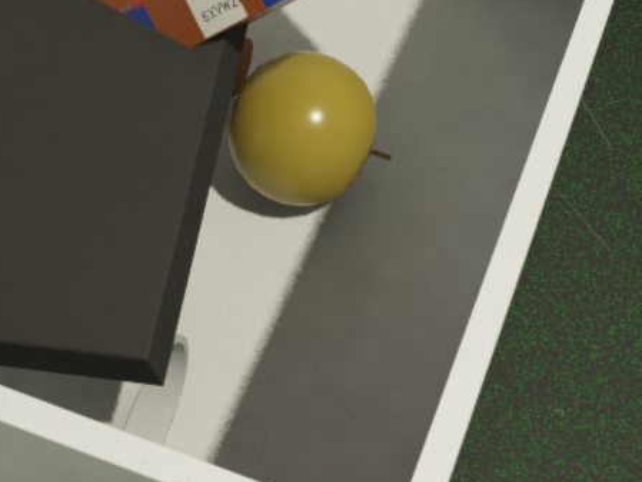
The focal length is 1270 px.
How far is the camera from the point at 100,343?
0.41 m

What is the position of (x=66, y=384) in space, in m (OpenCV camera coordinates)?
(-0.096, 0.054, 0.482)

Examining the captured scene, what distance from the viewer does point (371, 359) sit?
569mm

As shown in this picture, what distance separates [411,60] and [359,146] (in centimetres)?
10.8

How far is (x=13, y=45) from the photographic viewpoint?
1.515 ft

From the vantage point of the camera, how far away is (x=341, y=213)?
0.61 meters

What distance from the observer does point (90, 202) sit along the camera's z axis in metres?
0.43

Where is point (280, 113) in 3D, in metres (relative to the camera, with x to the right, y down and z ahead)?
(-0.018, -0.056, 0.555)

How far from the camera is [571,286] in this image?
0.60 metres

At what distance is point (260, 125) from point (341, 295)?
88mm

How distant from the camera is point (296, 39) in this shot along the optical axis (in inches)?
26.12

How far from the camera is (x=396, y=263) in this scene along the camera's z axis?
1.953ft

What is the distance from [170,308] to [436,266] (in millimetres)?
201
